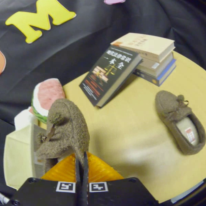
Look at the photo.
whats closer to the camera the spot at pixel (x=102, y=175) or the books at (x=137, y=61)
spot at pixel (x=102, y=175)
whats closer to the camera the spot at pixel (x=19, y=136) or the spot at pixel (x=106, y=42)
spot at pixel (x=19, y=136)
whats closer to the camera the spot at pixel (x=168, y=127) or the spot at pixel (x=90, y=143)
spot at pixel (x=168, y=127)
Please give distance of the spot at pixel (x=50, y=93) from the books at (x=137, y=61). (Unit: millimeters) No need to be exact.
388
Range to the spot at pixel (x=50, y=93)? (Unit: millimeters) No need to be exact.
441
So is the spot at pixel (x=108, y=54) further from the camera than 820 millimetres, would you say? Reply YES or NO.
NO.
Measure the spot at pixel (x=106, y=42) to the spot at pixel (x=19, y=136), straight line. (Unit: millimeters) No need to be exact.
771
